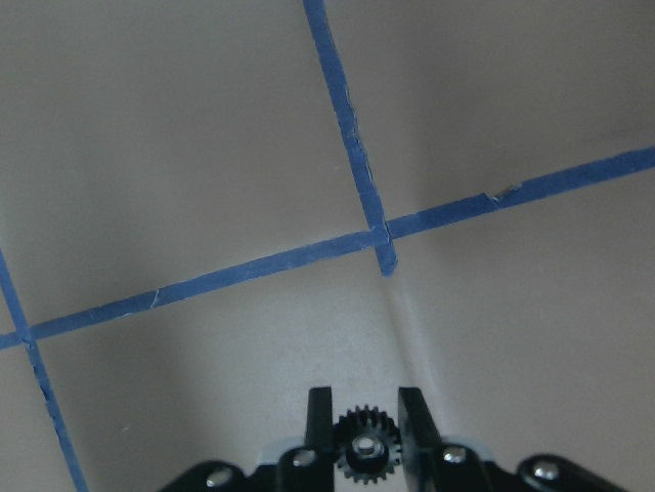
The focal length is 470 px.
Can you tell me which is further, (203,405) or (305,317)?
(203,405)

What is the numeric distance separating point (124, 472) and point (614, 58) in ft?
1.166

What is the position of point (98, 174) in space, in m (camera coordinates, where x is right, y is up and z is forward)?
(-0.137, 0.040, 0.276)

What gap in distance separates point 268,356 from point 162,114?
0.147 metres

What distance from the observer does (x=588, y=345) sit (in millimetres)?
226

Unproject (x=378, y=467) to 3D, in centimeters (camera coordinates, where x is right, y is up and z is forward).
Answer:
(1.4, -7.1, 14.9)

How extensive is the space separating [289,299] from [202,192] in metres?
0.077

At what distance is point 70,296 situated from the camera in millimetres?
293

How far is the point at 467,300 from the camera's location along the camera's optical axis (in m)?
0.236

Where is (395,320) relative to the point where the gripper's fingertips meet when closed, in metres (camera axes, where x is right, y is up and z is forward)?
(0.021, 0.020, 0.086)

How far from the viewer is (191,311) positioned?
0.274 meters

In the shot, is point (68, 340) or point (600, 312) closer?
point (600, 312)

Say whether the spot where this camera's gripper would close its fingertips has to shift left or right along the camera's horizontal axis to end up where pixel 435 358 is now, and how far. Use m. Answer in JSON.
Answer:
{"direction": "right", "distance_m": 0.042}

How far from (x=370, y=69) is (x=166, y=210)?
13.7 cm

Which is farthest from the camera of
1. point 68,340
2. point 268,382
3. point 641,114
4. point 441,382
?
point 68,340

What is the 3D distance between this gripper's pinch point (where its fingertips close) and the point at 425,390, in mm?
97

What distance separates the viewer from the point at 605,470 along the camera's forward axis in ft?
0.760

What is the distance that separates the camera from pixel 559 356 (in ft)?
0.753

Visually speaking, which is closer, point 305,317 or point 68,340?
point 305,317

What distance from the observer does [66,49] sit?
0.885 feet

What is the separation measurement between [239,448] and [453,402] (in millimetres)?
128

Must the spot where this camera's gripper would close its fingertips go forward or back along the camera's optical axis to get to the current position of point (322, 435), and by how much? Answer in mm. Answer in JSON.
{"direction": "back", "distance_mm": 33}

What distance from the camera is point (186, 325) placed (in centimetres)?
27.6

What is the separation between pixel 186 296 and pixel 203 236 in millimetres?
37

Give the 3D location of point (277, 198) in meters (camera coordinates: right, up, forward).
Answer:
(-0.030, 0.024, 0.252)

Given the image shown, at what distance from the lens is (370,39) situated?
0.755ft

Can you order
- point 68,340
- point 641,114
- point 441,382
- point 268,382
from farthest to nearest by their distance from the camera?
point 68,340 > point 268,382 > point 441,382 > point 641,114
